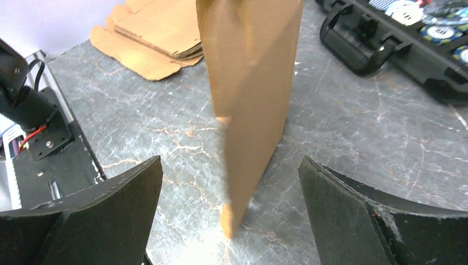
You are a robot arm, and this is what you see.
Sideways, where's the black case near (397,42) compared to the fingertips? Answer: 22.2 centimeters to the right
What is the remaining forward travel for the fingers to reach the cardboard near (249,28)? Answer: 7.1 centimeters
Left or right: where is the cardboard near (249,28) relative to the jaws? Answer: right
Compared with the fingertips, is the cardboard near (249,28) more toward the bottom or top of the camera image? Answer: top
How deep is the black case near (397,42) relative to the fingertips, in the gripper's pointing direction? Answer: 21.4 centimeters
